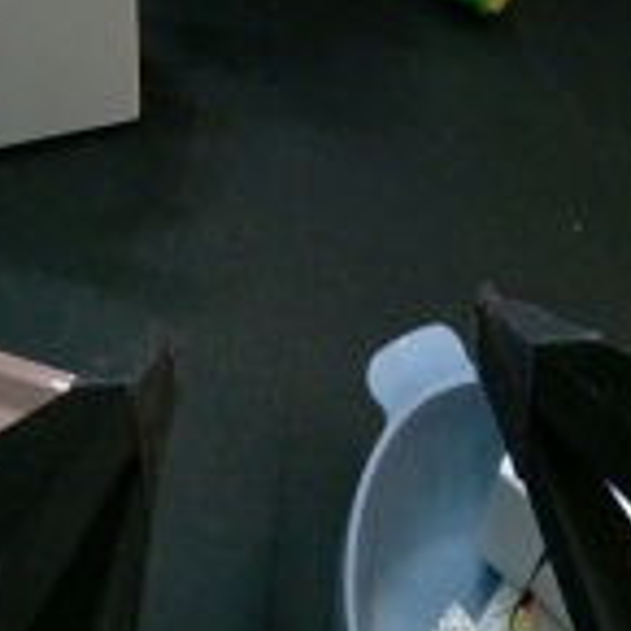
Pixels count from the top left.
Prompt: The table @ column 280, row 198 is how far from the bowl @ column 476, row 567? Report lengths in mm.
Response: 159 millimeters

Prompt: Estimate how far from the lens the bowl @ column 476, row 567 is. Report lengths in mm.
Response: 259 millimeters

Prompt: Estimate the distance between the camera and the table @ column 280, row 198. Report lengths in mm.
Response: 339 millimeters

